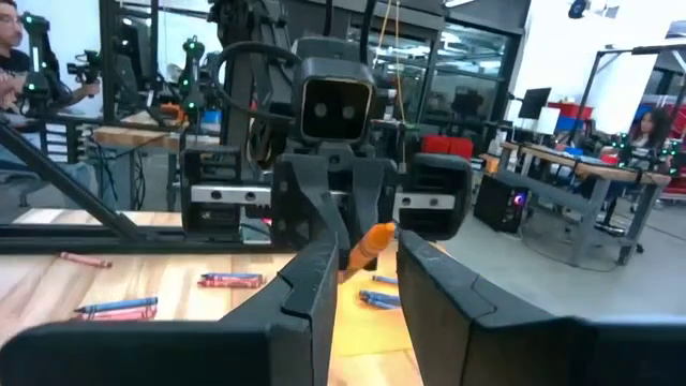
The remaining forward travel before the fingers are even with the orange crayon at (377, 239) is 19mm.
